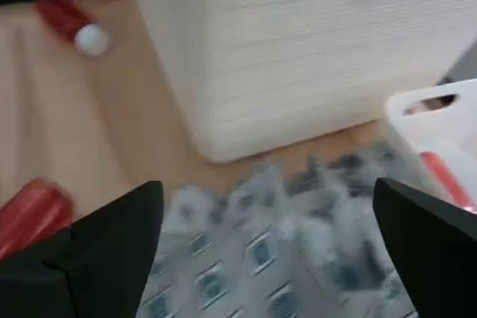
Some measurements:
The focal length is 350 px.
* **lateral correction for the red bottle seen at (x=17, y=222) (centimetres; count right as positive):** -17
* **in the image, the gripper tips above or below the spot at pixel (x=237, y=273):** above
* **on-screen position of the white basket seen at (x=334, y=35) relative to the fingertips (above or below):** above
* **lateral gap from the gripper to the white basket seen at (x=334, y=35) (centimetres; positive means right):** 5
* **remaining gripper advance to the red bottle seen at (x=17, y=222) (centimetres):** 11
